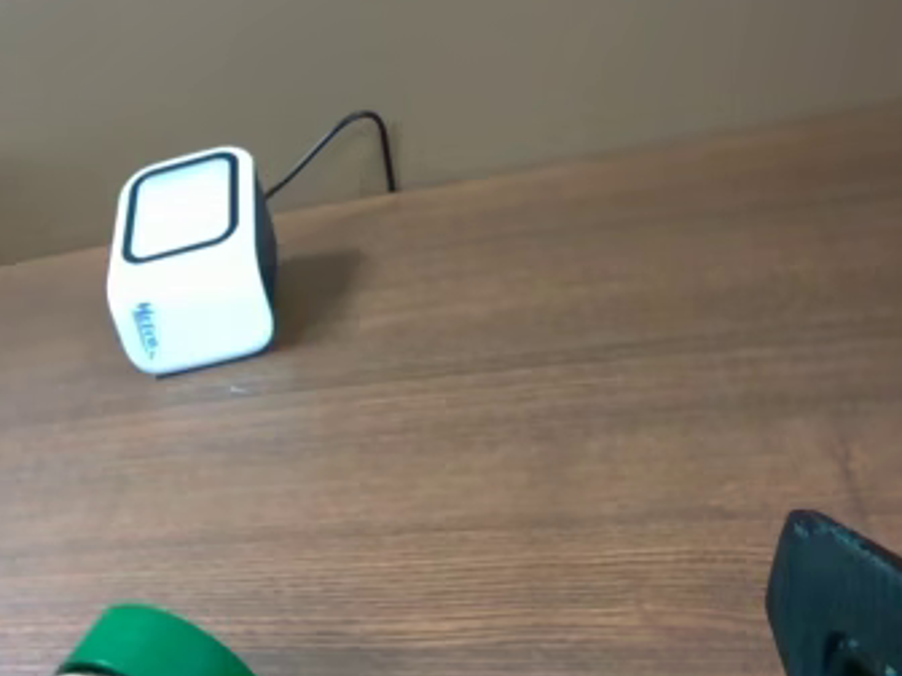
Prompt: For the green cap, what's the left/right correction for the gripper? A rough figure will do.
Response: 0.06 m left

Prompt: Along the approach axis, how far is the green cap ahead of the jaws? A rough figure will do.
Response: around 0.10 m

